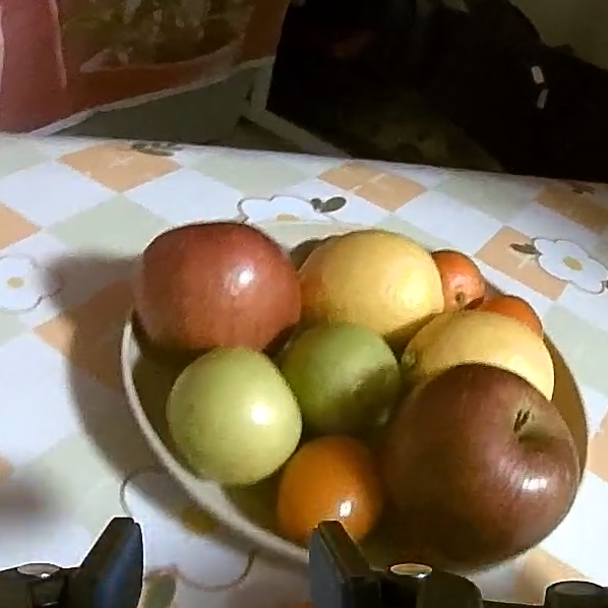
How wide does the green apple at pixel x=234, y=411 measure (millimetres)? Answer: about 43 millimeters
